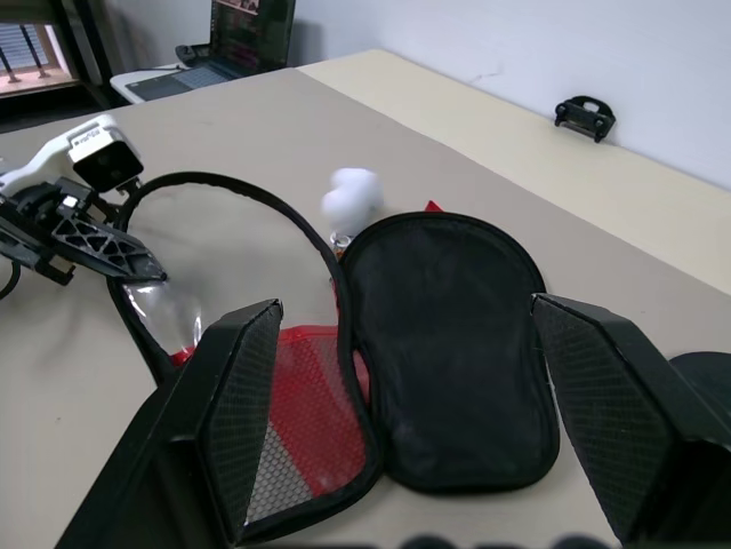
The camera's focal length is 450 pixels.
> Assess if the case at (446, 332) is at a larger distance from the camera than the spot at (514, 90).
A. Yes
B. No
B. No
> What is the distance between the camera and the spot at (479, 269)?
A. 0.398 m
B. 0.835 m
A. 0.398 m
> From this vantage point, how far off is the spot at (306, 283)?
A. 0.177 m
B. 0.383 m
B. 0.383 m
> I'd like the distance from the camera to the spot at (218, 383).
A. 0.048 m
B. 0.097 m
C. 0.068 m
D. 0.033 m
C. 0.068 m
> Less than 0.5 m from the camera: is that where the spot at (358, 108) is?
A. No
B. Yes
A. No
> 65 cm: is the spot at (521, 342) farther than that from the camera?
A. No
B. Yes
A. No
